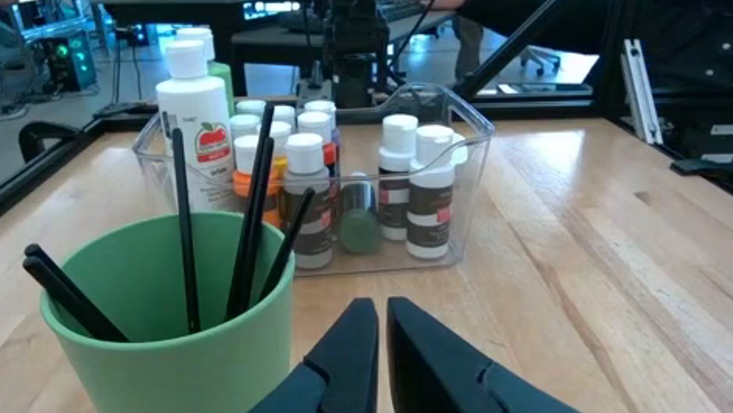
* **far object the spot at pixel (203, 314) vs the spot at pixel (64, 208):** the spot at pixel (64, 208)
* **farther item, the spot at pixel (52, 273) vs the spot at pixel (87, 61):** the spot at pixel (87, 61)
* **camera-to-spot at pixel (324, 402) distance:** 6.1 centimetres
